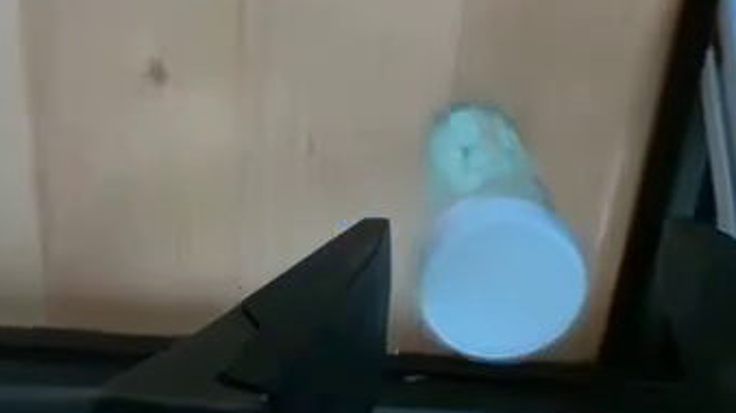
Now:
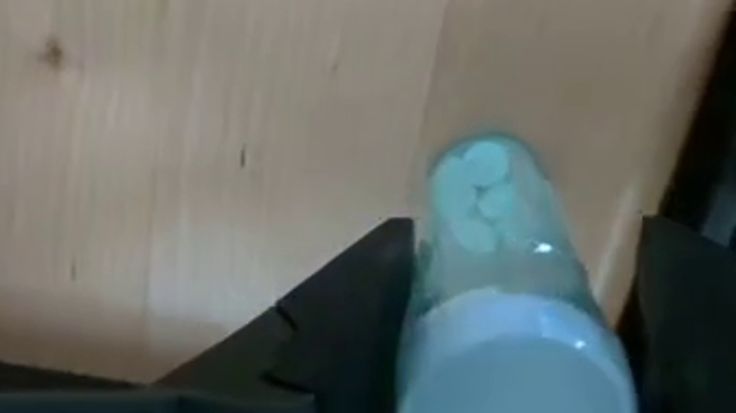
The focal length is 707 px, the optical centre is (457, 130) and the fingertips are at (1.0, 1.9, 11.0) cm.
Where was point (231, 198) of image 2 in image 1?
[302, 181]
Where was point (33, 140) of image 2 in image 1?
[143, 144]
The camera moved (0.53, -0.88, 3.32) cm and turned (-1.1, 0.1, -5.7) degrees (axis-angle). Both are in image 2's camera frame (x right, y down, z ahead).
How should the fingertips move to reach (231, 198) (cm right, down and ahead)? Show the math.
In image 1: (302, 181)
Lens distortion: small
Corrected for the turn = (302, 181) rotated by (1.1, -0.1, 5.7) degrees = (297, 152)
Disparity in x = 297 − 231 = 66 px
Pixels from centre = 297 − 457 = -160 px
Depth = (focal length × move right − pixels from centre × move ahead) / disparity = (707 × 0.53 − (-160) × 3.32) / 66 = (374.71 − (-531.2)) / 66 = 905.91 / 66 = 13.7 cm
Right of the camera = (x − centre x) × depth / focal length = (231 − 457) × 13.7 / 707 = -4.4 cm
Down from the camera = (y − centre y) × depth / focal length = (198 − 130) × 13.7 / 707 = 1.3 cm
Offset = (right, down, depth) − fingertips = (-4.4, 1.3, 13.7) − (1.0, 1.9, 11.0) = (-5.4, -0.6, 2.7) cm
Is that point where the fingertips would close? no
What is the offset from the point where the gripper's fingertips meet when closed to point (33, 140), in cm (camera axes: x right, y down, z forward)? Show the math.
In image 1: (143, 144)
Lens distortion: small
Corrected for the turn = (143, 144) rotated by (1.1, -0.1, 5.7) degrees = (142, 99)
Disparity in x = 142 − 33 = 109 px
Pixels from centre = 142 − 457 = -315 px
Depth = (focal length × move right − pixels from centre × move ahead) / disparity = (707 × 0.53 − (-315) × 3.32) / 109 = (374.71 − (-1045.8)) / 109 = 1420.51 / 109 = 13.0 cm
Right of the camera = (x − centre x) × depth / focal length = (33 − 457) × 13.0 / 707 = -7.8 cm
Down from the camera = (y − centre y) × depth / focal length = (140 − 130) × 13.0 / 707 = 0.2 cm
Offset = (right, down, depth) − fingertips = (-7.8, 0.2, 13.0) − (1.0, 1.9, 11.0) = (-8.8, -1.7, 2.0) cm
Is that point where the fingertips would close? no
